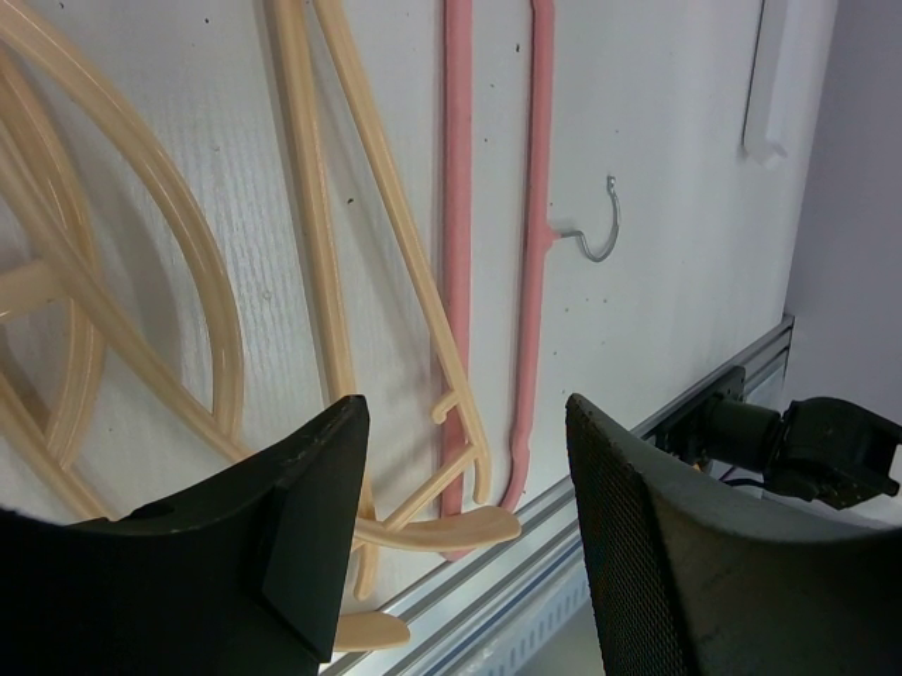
Prompt: Which side of the fingers is the thin pink bar at x=540, y=235 on, and how far over, in millimeters?
Response: Roughly 41 millimeters to the right.

Prompt: How far forward along the gripper's pointing direction does the thin pink bar at x=540, y=235 sit relative to the gripper's fingertips, in millimeters?
Response: 148 millimeters from the fingertips.

